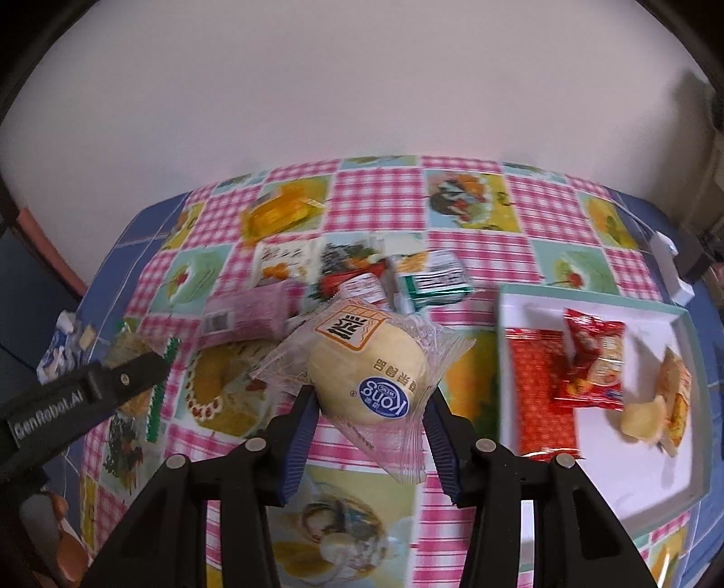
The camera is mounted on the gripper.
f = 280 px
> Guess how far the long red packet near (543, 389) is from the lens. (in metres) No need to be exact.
roughly 0.19 m
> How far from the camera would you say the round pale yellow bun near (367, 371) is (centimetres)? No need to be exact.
roughly 10 cm
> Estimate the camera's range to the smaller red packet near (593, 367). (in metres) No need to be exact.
roughly 0.15 m
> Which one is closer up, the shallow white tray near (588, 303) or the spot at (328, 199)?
the shallow white tray near (588, 303)
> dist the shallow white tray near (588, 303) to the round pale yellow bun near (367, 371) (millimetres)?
roughly 251 mm
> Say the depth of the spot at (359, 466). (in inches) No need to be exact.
roughly 8 in
